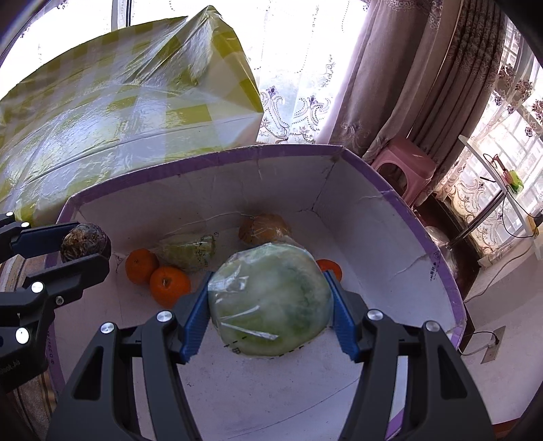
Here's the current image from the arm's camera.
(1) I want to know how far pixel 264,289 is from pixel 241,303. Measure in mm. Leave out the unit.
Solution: 13
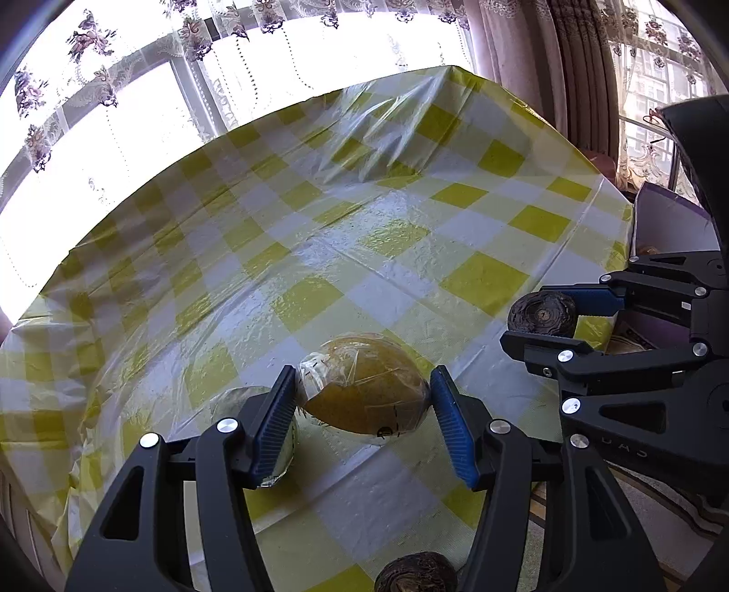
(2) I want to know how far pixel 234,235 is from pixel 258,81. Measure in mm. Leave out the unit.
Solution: 387
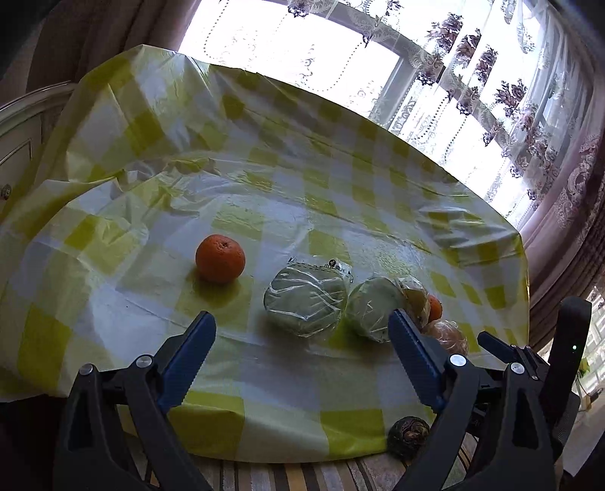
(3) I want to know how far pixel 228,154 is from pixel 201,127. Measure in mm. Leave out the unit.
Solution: 80
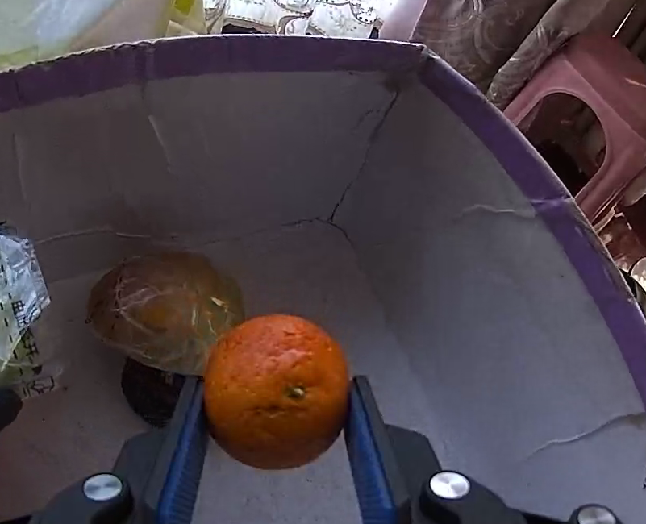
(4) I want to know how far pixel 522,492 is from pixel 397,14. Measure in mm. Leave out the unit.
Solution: 1040
